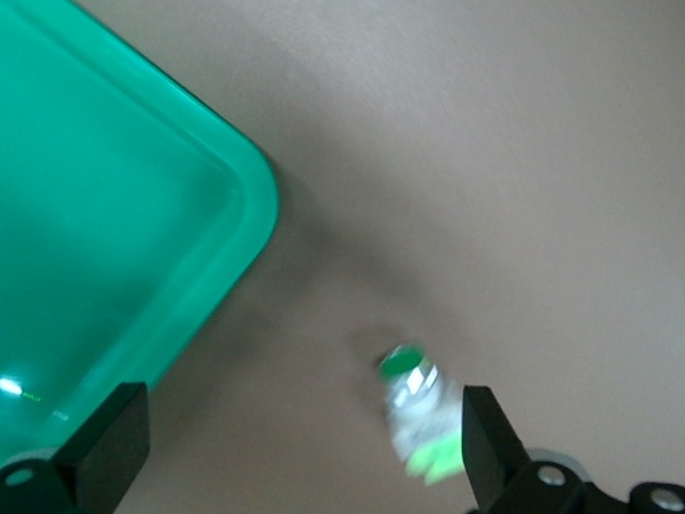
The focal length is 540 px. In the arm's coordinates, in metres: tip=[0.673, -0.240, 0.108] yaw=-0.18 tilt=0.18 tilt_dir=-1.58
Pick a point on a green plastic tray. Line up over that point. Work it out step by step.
Green plastic tray: at (59, 232)
Going straight down, the gripper lands at: (313, 251)
Error right in the picture ≈ -0.133 m
Error up in the picture ≈ 0.013 m
Picture right, in the arm's axes = (cos(yaw), sin(yaw)) = (cos(-0.18), sin(-0.18)) = (0.984, -0.179)
Picture up, in the arm's axes = (-sin(yaw), cos(yaw)) = (0.179, 0.984)
Move = error right × picture right + error up × picture up = -0.133 × (0.984, -0.179) + 0.013 × (0.179, 0.984) = (-0.129, 0.037) m
New position = tip + move = (0.673, -0.240) + (-0.129, 0.037) = (0.544, -0.203) m
Length of the move = √((-0.129)² + 0.037²) = 0.134 m
Lined up to begin with (within 0.02 m)? 0.134 ≥ 0.02, so no
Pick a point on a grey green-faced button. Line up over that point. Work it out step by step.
Grey green-faced button: at (421, 411)
Going straight down, the gripper lands at: (313, 251)
Error right in the picture ≈ 0.059 m
Error up in the picture ≈ -0.101 m
Picture right, in the arm's axes = (cos(yaw), sin(yaw)) = (cos(-0.18), sin(-0.18)) = (0.984, -0.179)
Picture up, in the arm's axes = (-sin(yaw), cos(yaw)) = (0.179, 0.984)
Move = error right × picture right + error up × picture up = 0.059 × (0.984, -0.179) + (-0.101) × (0.179, 0.984) = (0.040, -0.110) m
New position = tip + move = (0.673, -0.240) + (0.040, -0.110) = (0.713, -0.350) m
Length of the move = √(0.040² + (-0.110)²) = 0.117 m
Lined up to begin with (within 0.02 m)? 0.117 ≥ 0.02, so no
